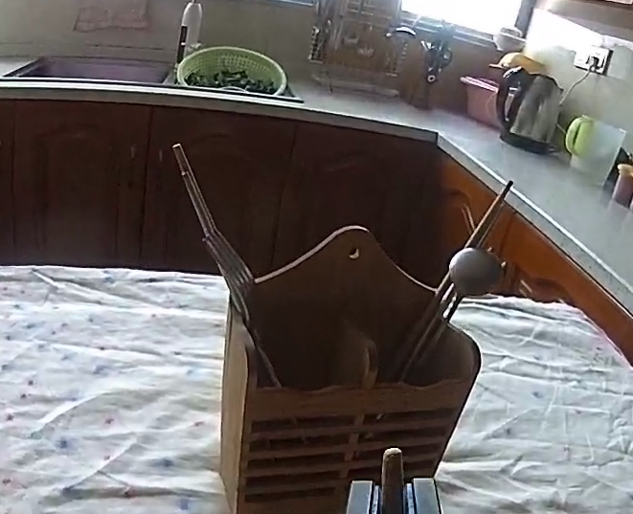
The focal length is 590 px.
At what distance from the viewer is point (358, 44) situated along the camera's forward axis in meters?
1.75

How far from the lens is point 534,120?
5.150 ft

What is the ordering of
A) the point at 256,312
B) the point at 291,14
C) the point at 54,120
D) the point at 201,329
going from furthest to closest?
the point at 291,14, the point at 54,120, the point at 201,329, the point at 256,312

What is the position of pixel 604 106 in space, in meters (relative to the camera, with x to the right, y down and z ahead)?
(0.864, -0.491, 1.631)

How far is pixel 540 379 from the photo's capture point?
1.937 ft

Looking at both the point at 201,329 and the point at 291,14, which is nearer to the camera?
the point at 201,329

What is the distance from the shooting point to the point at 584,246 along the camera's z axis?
0.88 metres

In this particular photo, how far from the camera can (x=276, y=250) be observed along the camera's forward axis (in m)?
1.57

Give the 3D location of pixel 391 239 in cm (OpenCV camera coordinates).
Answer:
(20.1, -4.8, 159.9)

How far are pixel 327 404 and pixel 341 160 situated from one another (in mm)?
1207

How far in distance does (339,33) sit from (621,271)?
1214mm

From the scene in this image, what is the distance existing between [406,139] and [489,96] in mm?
455

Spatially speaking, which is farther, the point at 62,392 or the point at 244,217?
the point at 244,217

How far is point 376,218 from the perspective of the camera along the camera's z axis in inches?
61.70

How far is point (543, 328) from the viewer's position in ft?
2.24

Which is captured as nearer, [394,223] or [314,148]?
[314,148]

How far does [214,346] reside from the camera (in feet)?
1.77

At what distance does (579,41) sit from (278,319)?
1.86 meters

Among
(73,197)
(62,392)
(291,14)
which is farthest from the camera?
(291,14)

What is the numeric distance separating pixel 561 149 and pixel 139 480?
5.279 ft

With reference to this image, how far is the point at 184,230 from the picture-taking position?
150.8cm

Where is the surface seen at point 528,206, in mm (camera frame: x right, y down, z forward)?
(386, -101, 1044)

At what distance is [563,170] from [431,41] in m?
0.63
